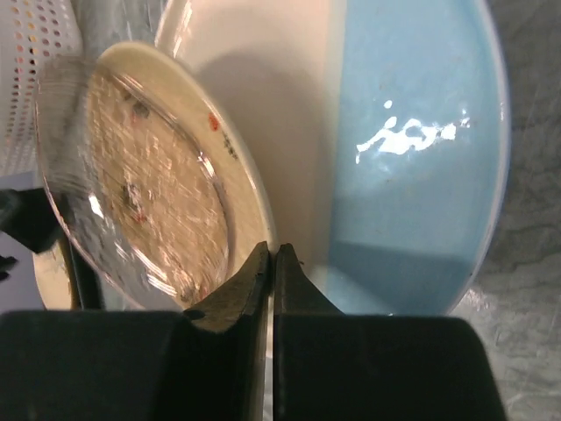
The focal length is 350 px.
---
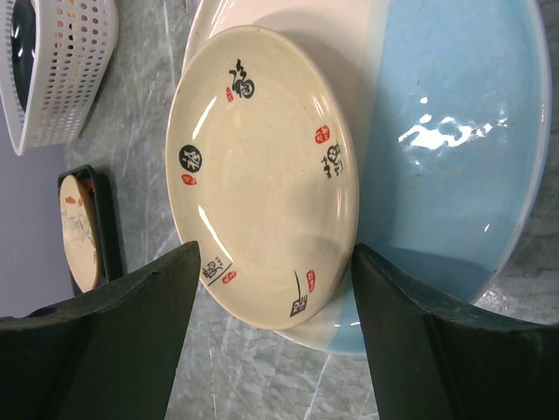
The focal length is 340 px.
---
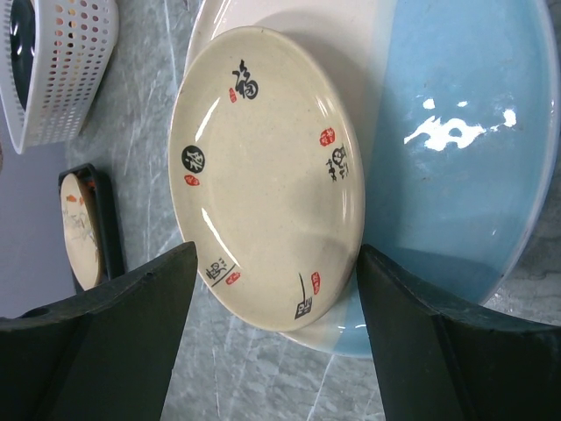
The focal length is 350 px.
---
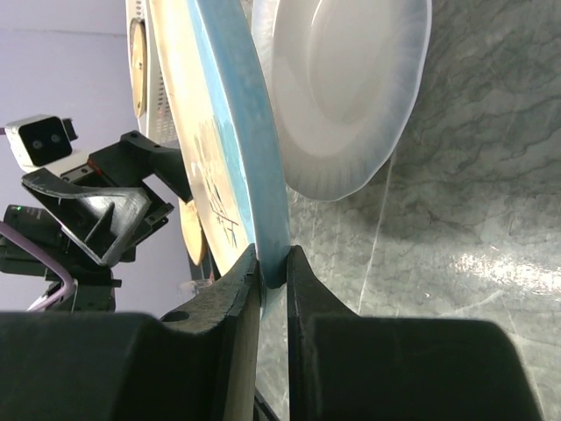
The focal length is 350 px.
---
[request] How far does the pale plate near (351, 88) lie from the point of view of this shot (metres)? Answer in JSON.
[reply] {"result_m": 0.218}
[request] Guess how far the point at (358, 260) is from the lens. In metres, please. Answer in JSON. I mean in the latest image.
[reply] {"result_m": 0.253}
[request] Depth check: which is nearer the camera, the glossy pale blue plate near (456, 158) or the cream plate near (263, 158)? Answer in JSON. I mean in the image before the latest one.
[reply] {"result": "glossy pale blue plate"}
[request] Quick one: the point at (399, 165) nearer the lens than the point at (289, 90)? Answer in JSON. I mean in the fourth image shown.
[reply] {"result": true}
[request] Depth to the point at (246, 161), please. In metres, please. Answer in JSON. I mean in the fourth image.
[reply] {"result_m": 0.104}
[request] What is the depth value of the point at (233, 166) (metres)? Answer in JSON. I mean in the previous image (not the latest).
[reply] {"result_m": 0.206}
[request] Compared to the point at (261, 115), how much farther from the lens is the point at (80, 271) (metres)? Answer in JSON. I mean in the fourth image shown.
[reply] {"result_m": 0.280}
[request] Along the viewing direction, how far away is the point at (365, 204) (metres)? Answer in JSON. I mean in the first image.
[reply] {"result_m": 0.170}
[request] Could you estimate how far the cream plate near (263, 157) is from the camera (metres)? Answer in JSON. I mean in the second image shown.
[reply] {"result_m": 0.184}
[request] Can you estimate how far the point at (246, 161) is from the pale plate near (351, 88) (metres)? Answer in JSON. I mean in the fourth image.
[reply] {"result_m": 0.139}
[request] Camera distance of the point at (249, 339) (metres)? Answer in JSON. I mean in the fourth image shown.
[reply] {"result_m": 0.096}
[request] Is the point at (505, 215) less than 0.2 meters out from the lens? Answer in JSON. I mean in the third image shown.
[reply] {"result": true}
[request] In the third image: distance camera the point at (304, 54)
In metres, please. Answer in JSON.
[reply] {"result_m": 0.131}
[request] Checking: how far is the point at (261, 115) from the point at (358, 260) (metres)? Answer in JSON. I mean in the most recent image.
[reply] {"result_m": 0.173}
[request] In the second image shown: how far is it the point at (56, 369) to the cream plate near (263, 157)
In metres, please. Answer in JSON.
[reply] {"result_m": 0.139}
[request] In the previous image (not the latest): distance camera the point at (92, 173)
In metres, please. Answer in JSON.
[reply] {"result_m": 0.487}
